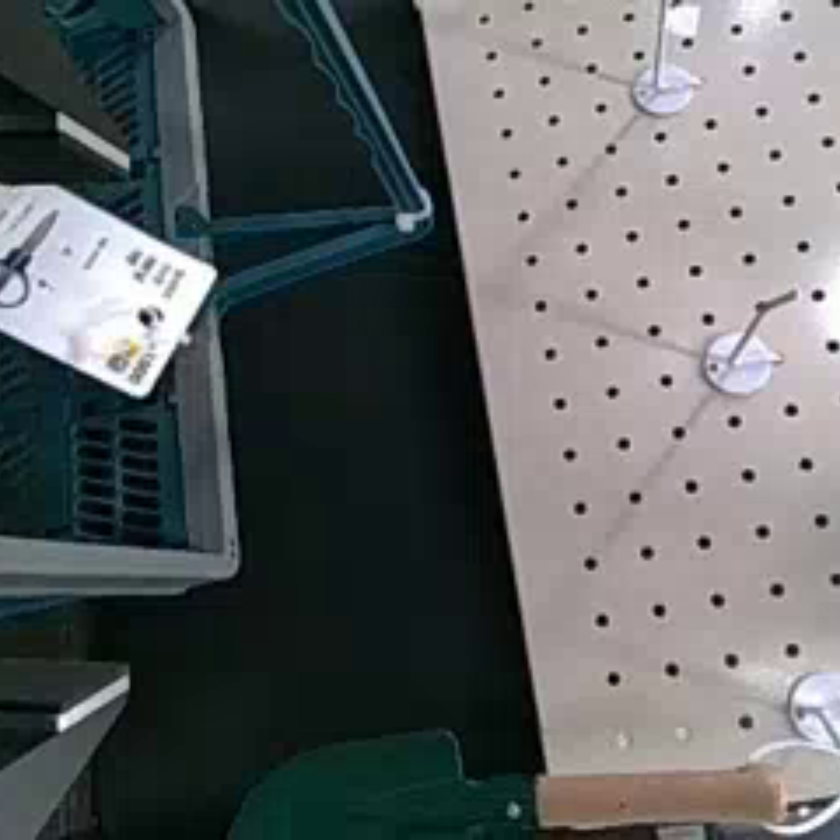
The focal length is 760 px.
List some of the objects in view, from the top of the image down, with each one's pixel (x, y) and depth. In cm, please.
- metal pegboard hook: [663, 89], 44.4 cm
- metal pegboard hook: [743, 365], 39.8 cm

